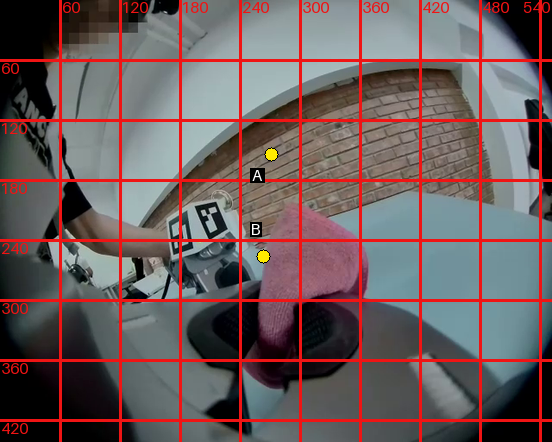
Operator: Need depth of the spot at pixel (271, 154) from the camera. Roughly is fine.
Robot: 70cm
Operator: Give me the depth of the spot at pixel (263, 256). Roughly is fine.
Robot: 47cm
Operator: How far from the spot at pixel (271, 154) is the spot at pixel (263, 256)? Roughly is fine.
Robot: 55cm
